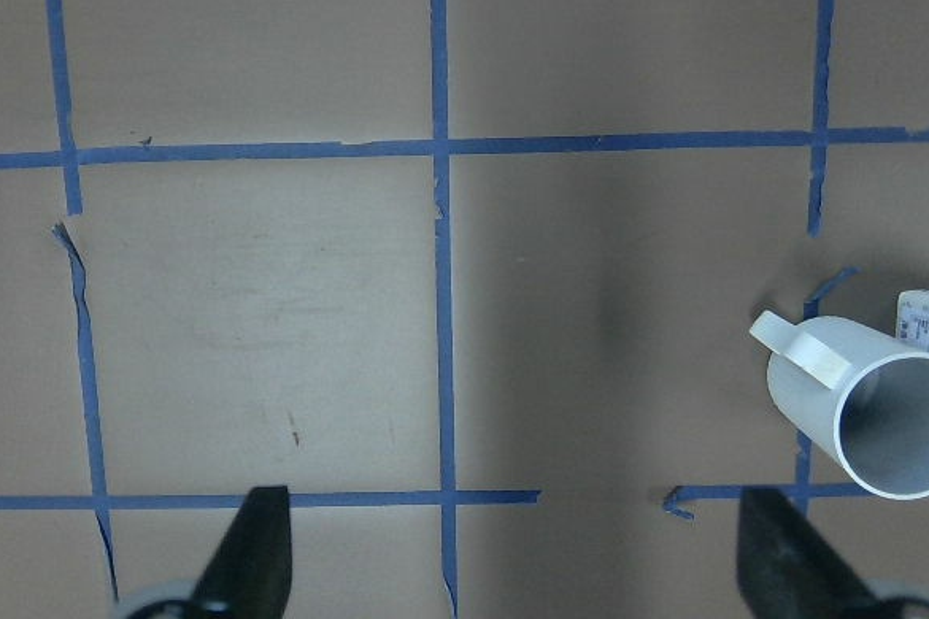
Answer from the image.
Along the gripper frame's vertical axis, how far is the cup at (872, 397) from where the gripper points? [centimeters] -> down 7.9 centimetres
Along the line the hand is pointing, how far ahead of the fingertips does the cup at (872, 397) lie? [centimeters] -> 31.2 centimetres
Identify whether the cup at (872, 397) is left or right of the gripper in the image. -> right
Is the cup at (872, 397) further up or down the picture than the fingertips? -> up
